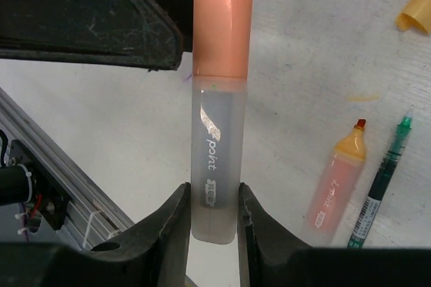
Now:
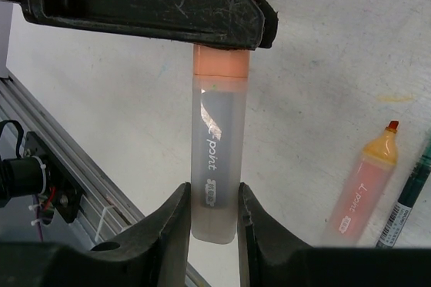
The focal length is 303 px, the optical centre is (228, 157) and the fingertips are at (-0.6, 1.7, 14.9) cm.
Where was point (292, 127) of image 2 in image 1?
[268, 128]
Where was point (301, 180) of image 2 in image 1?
[279, 178]
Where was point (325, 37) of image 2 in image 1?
[297, 41]
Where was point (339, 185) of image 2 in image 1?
[313, 182]
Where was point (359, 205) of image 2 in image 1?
[332, 200]
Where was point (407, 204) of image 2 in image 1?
[376, 197]
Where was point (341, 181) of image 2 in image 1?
[315, 178]
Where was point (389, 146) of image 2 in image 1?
[357, 143]
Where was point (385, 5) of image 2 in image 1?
[349, 11]
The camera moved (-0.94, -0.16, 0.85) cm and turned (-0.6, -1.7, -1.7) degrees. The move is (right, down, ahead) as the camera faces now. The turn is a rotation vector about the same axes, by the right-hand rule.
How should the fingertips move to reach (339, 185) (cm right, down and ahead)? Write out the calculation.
Match in image 1: (313, 182)
Lens distortion: small
Without the rotation = (313, 182) rotated by (0.6, 1.7, 1.7) degrees = (322, 182)
Shift in x = 322 − 339 = -17 px
Pixels from centre = 322 − 228 = 94 px
Depth = (focal length × move right − pixels from centre × move ahead) ÷ shift = (303 × (-0.94) − 94 × 0.85) ÷ (-17) = (-284.82 − 79.9) ÷ (-17) = -364.72 ÷ (-17) = 21.5 cm
Right of the camera = (x − centre x) × depth ÷ focal length = (339 − 228) × 21.5 ÷ 303 = 7.9 cm
Down from the camera = (y − centre y) × depth ÷ focal length = (185 − 157) × 21.5 ÷ 303 = 2.0 cm
Offset = (right, down, depth) − fingertips = (7.9, 2.0, 21.5) − (-0.6, 1.7, 14.9) = (8.5, 0.3, 6.6) cm
Between the fingers? no
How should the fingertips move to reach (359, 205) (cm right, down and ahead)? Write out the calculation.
Match in image 1: (332, 200)
Lens distortion: small
Without the rotation = (332, 200) rotated by (0.6, 1.7, 1.7) degrees = (341, 200)
Shift in x = 341 − 359 = -18 px
Pixels from centre = 341 − 228 = 113 px
Depth = (focal length × move right − pixels from centre × move ahead) ÷ shift = (303 × (-0.94) − 113 × 0.85) ÷ (-18) = (-284.82 − 96.05) ÷ (-18) = -380.87 ÷ (-18) = 21.2 cm
Right of the camera = (x − centre x) × depth ÷ focal length = (359 − 228) × 21.2 ÷ 303 = 9.2 cm
Down from the camera = (y − centre y) × depth ÷ focal length = (205 − 157) × 21.2 ÷ 303 = 3.4 cm
Offset = (right, down, depth) − fingertips = (9.2, 3.4, 21.2) − (-0.6, 1.7, 14.9) = (9.8, 1.7, 6.3) cm
Between the fingers? no
